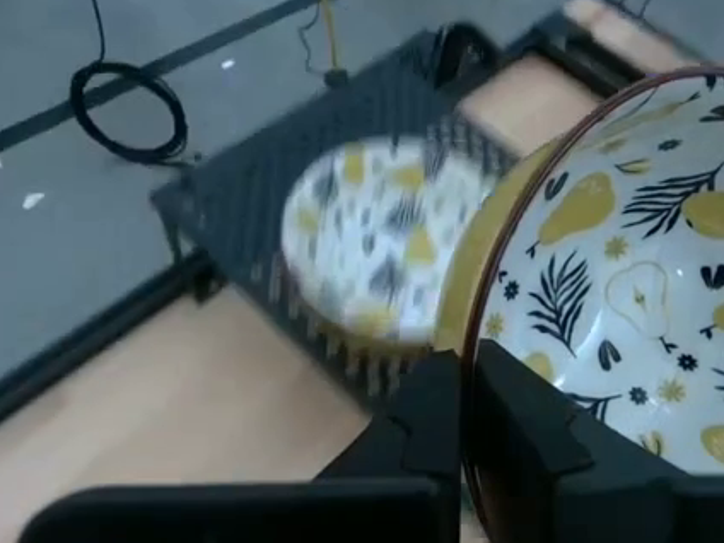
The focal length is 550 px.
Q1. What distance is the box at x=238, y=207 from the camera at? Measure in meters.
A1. 0.35

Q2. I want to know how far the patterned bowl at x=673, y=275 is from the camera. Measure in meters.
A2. 0.15

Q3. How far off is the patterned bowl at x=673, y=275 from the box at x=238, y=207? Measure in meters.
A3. 0.26

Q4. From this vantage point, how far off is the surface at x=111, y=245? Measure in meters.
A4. 1.47

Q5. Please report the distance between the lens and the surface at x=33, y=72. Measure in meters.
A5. 1.69

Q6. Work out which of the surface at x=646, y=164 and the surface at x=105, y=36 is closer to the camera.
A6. surface at x=646, y=164

